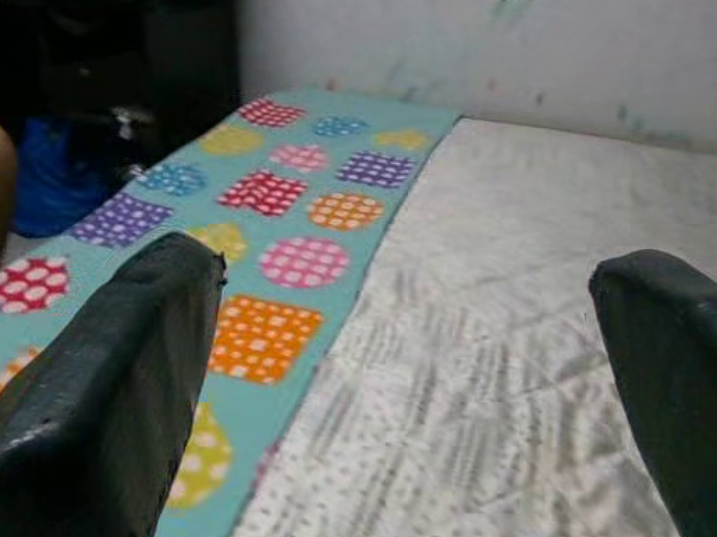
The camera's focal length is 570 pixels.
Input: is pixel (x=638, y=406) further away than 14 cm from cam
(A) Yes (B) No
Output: (B)
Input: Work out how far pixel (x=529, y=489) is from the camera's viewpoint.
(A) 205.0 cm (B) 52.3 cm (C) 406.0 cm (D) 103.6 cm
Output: (B)
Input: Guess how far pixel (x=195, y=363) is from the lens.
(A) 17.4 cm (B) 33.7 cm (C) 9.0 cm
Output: (C)
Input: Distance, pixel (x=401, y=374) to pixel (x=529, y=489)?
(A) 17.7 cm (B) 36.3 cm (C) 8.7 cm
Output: (A)
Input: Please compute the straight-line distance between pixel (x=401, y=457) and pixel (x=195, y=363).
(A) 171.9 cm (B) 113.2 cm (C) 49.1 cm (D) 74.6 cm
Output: (C)
